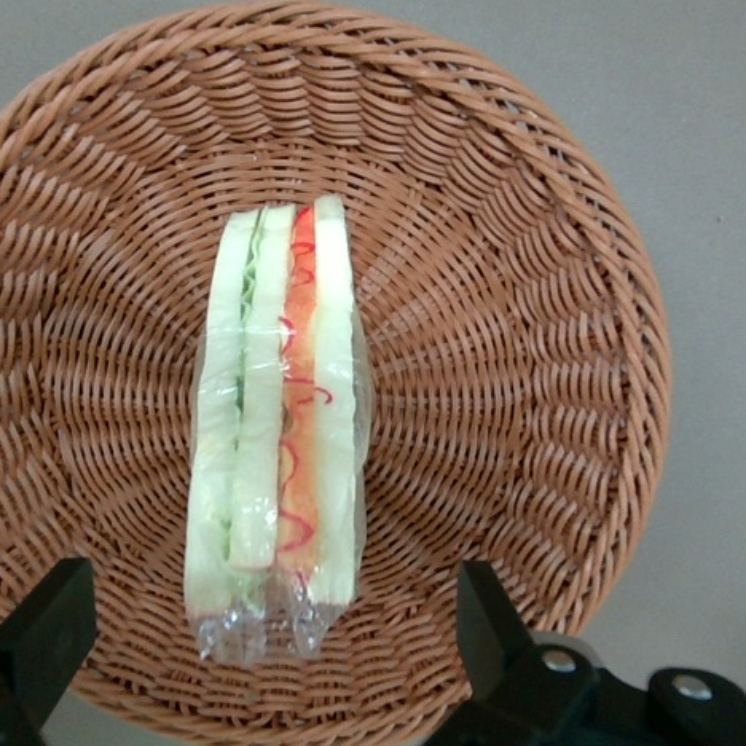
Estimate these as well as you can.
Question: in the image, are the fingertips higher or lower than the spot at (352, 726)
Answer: higher

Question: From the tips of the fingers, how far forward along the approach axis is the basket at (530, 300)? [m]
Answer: roughly 0.106 m

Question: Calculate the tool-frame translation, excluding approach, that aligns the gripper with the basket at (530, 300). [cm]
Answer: 9.8 cm right, then 6.6 cm up

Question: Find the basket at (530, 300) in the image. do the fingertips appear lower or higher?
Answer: lower

